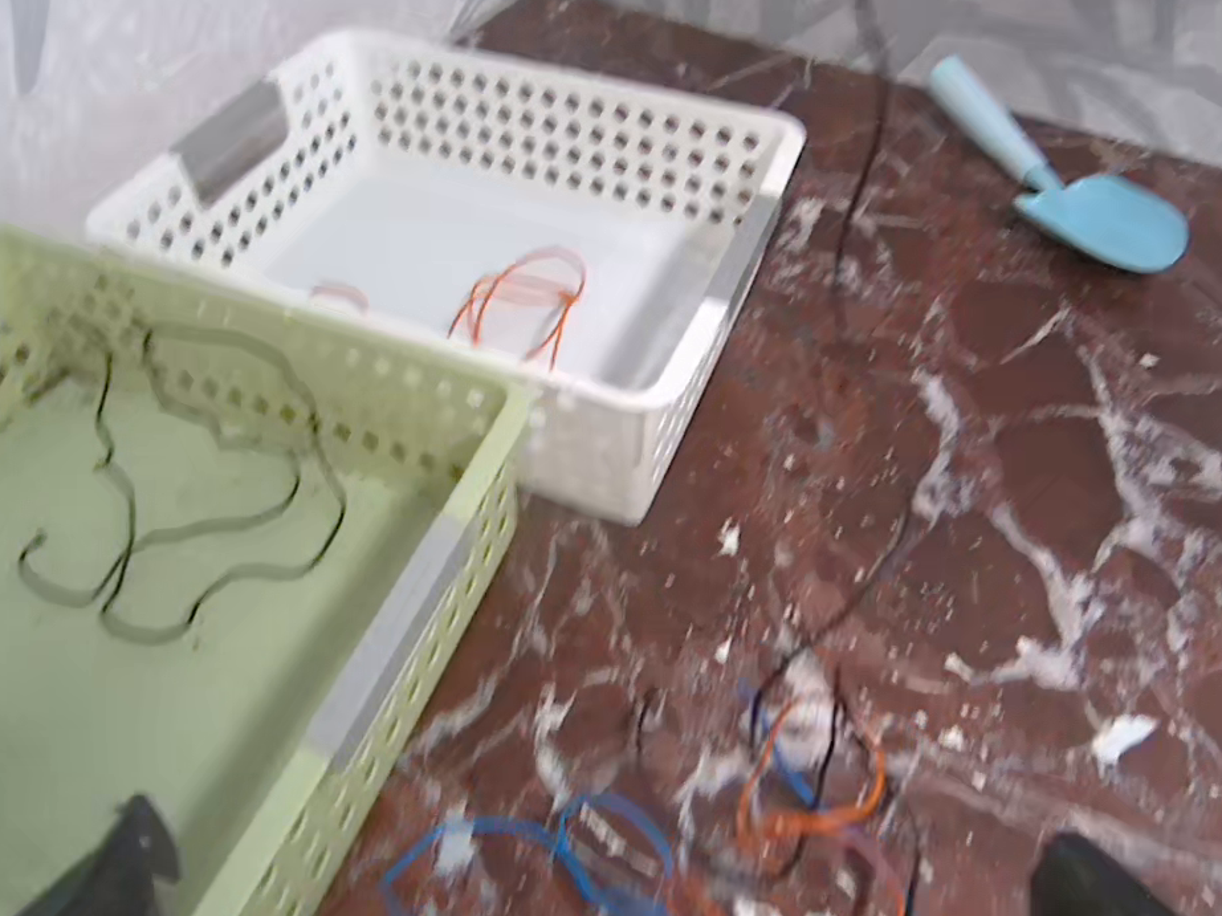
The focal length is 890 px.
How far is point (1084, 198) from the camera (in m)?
0.533
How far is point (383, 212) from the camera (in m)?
0.552
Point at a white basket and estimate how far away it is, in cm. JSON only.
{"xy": [445, 162], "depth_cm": 56.7}
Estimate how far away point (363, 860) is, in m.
0.305
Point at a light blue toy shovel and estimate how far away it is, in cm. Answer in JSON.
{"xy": [1108, 218], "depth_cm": 51.9}
